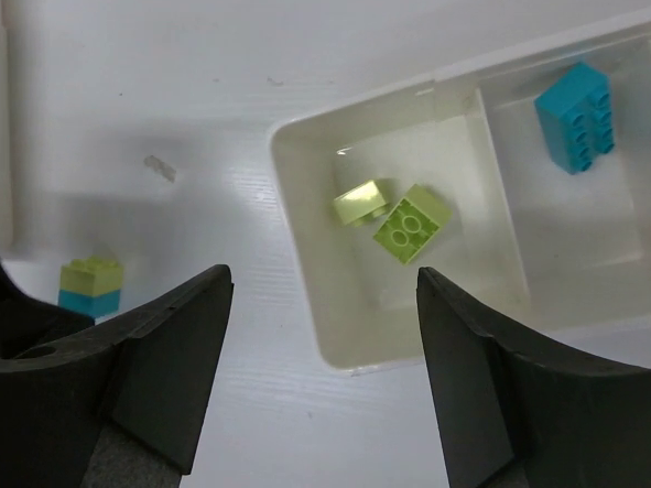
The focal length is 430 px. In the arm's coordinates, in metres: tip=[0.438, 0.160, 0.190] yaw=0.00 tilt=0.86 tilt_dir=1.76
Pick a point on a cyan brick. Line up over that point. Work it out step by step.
Cyan brick: at (575, 114)
Going straight down, the gripper lands at: (381, 241)
Error right in the image: about 0.108 m
Error up in the image: about 0.074 m
Image right, in the arm's axes = (cos(yaw), sin(yaw)) = (cos(0.00), sin(0.00)) = (1.000, 0.000)
Image up, in the arm's axes = (-sin(yaw), cos(yaw)) = (0.000, 1.000)
Move = error right * image right + error up * image up = 0.108 * (1.000, 0.000) + 0.074 * (0.000, 1.000) = (0.108, 0.074) m
Target = tip + move = (0.438, 0.160) + (0.108, 0.074) = (0.546, 0.234) m
Distance to move = sqrt(0.108^2 + 0.074^2) = 0.131 m
Already lined up (within 0.02 m)? 0.131 >= 0.02, so no
